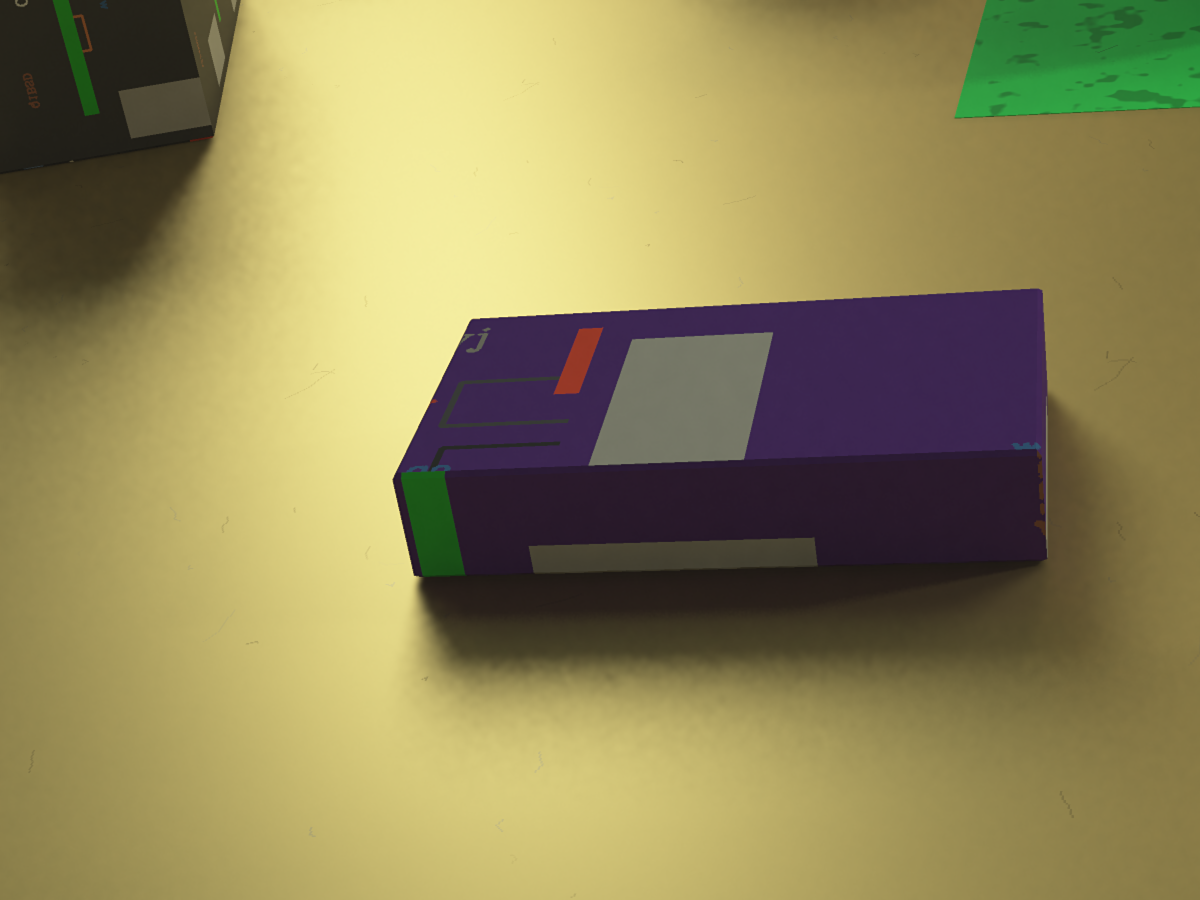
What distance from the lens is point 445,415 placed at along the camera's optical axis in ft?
1.208

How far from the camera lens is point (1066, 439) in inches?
14.62

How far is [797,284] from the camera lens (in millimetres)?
439

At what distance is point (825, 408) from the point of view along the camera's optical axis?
0.351 metres

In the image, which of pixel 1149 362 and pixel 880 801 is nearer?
pixel 880 801

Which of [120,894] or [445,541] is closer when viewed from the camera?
[120,894]

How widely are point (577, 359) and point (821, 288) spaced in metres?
0.076

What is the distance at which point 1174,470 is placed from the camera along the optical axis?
0.358 metres

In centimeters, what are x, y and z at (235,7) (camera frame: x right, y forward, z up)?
(-10.9, 65.0, 13.2)

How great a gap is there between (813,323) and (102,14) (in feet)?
0.818

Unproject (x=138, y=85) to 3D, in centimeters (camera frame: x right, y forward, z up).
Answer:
(-11.8, 55.5, 9.3)

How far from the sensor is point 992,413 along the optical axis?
0.342 m

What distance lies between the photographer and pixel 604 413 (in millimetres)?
361

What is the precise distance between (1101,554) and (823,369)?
0.183ft

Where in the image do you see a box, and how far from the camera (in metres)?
(736,438), 0.347 metres

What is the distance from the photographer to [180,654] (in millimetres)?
354

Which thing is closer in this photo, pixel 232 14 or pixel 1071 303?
pixel 1071 303

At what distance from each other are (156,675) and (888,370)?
0.129m
